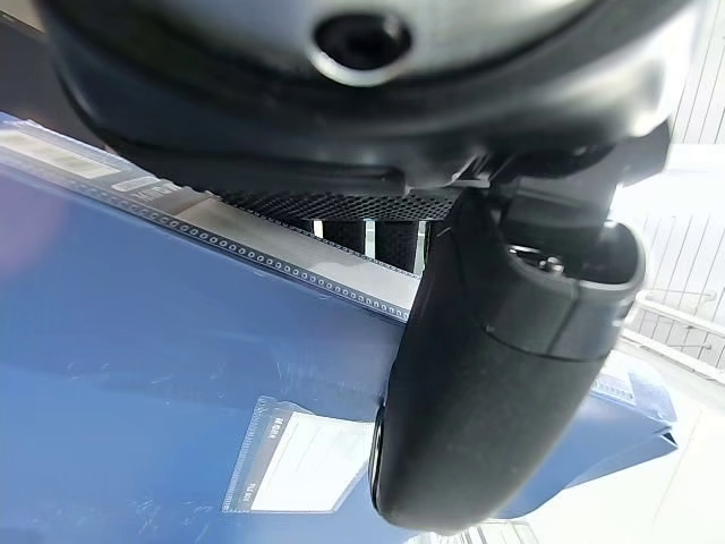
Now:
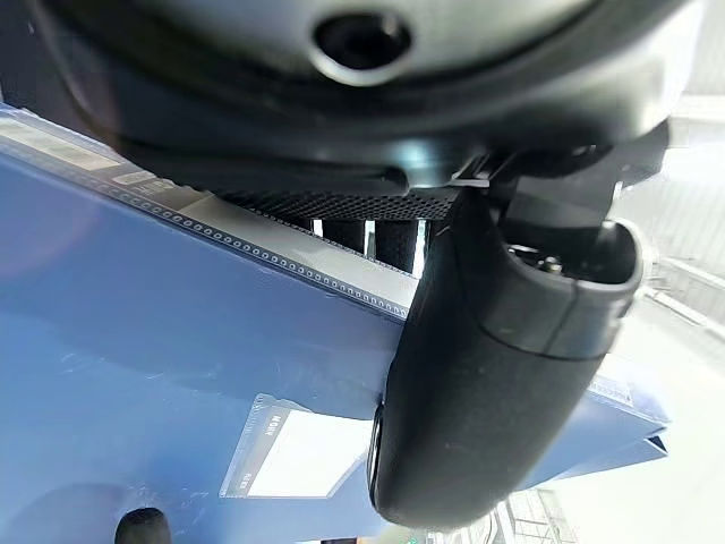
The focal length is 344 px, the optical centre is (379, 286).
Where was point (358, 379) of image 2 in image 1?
moved
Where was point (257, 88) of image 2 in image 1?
on the gripper
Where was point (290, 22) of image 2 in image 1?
on the gripper
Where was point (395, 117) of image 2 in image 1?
on the gripper
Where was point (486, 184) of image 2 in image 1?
on the gripper
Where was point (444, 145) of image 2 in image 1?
on the gripper
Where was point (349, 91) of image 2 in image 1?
on the gripper
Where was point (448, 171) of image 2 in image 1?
on the gripper
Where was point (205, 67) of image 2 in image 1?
on the gripper
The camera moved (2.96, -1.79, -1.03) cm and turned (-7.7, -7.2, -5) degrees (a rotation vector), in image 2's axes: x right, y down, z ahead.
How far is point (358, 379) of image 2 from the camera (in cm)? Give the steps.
In image 1: it moved, so can't triangulate
Depth ~ 10.3 cm
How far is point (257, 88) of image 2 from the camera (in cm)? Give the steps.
In image 1: it moves with the camera, so can't triangulate
Depth ~ 5.1 cm
